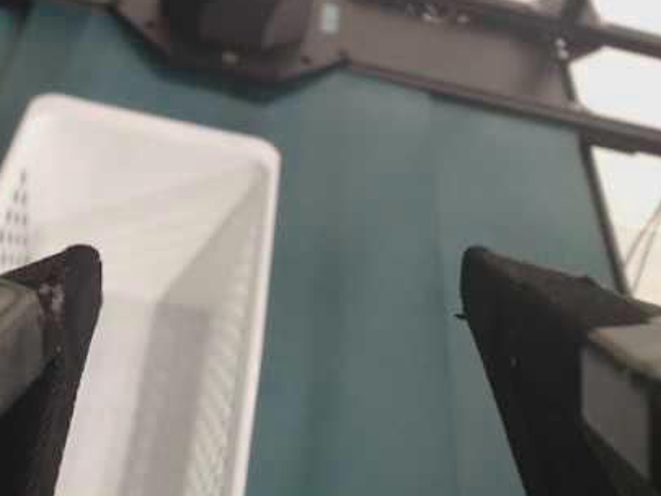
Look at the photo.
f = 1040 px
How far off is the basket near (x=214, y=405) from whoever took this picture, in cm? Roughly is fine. about 53 centimetres
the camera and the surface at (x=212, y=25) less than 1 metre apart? yes
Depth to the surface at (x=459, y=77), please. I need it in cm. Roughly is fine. about 88 centimetres
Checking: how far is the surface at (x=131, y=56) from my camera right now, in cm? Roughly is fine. about 79 centimetres
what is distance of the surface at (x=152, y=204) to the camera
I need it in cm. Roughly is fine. about 60 centimetres
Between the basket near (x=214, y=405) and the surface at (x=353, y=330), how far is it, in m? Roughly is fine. about 0.15 metres
